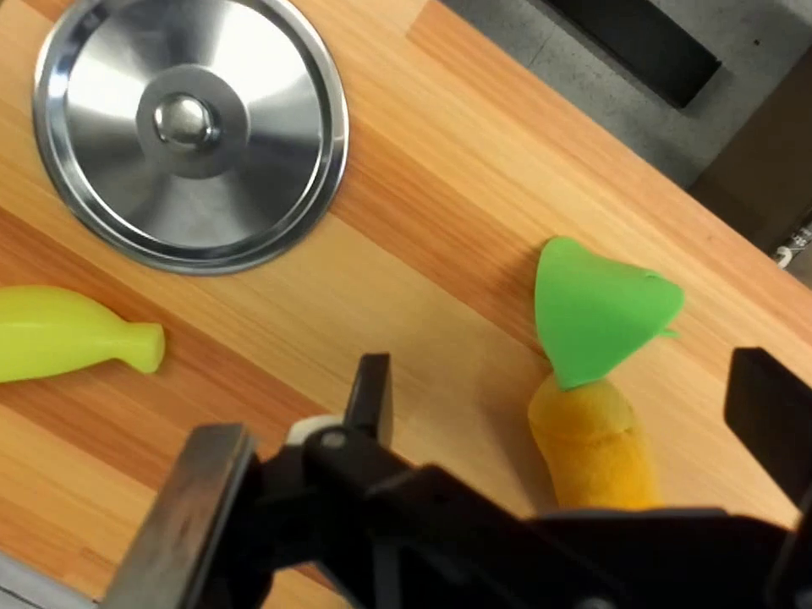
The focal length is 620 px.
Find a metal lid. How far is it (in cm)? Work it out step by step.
Pixel: (191, 185)
Edge pixels: (35, 138), (348, 138)
Apparent span = 348 - 35 = 313 px
Physical span: about 9.9 cm
Depth = focal length * physical span / apparent span = 620 * 9.9 / 313 = 19.6 cm
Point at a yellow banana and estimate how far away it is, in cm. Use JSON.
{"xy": [26, 338], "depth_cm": 19.3}
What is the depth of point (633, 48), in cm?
80.1
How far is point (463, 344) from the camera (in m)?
0.228
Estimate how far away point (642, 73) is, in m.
0.809
